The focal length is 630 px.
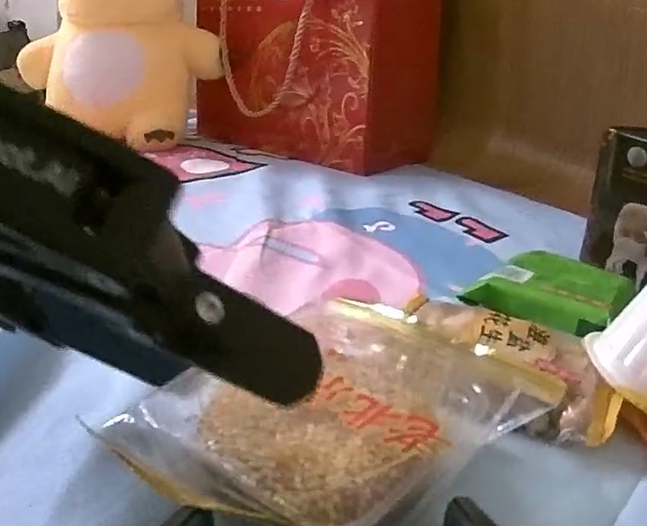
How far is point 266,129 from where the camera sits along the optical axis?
1.814ft

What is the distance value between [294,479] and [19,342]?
0.151 metres

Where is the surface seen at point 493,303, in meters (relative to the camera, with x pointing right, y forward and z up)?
(0.074, 0.270, -0.017)

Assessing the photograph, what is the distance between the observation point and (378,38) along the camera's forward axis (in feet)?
1.528

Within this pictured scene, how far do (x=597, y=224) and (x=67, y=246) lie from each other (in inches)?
11.98

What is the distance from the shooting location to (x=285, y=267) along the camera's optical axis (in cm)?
31.3

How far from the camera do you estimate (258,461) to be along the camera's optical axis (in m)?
0.135

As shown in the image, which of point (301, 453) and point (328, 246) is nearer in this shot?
point (301, 453)

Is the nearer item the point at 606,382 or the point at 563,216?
the point at 606,382

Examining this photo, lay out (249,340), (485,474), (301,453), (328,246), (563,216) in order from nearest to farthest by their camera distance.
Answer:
(249,340)
(301,453)
(485,474)
(328,246)
(563,216)

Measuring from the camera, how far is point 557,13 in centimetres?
46.2

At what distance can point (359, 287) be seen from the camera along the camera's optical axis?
0.968 ft

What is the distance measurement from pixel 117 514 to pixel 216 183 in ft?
1.029

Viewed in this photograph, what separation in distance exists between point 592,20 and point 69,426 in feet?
1.503

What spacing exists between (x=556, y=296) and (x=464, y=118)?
0.324 m

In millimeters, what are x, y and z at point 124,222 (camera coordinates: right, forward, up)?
(-27, 86, 6)

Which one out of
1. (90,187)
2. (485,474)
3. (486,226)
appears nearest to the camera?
(90,187)

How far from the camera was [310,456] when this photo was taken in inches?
5.29

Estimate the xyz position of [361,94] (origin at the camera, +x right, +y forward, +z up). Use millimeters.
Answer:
(29, 484, 132)

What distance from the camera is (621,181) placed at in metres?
0.309

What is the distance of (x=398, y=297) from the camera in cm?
28.5

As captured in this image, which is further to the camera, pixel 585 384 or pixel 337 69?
pixel 337 69

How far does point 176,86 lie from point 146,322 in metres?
0.489
